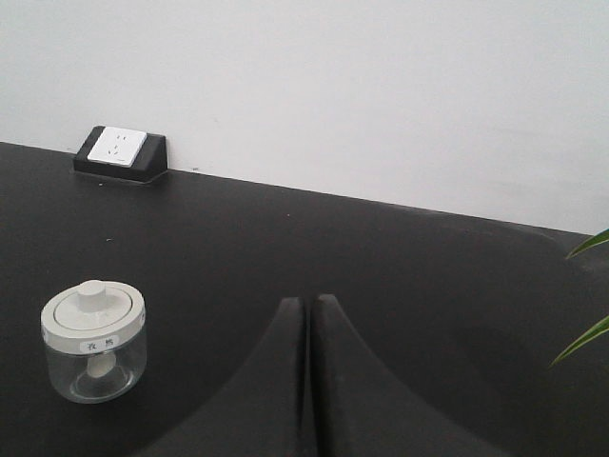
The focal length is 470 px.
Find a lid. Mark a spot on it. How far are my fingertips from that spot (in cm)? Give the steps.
Where the fingertips would meet: at (304, 331), depth ~ 12.0 cm
Lid: at (93, 316), depth ~ 39.5 cm
Ahead = object depth - fingertip depth = 39.5 - 12.0 = 27.5 cm
Right of the fingertips ~ -17.6 cm
Down from the fingertips ~ 5.5 cm
Straight-line distance = sqrt(ahead**2 + right**2 + down**2) = sqrt(27.5**2 + (-17.6)**2 + 5.5**2) = 33.1 cm
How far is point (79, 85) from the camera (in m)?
0.919
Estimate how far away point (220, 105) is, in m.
0.881
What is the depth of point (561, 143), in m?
0.809
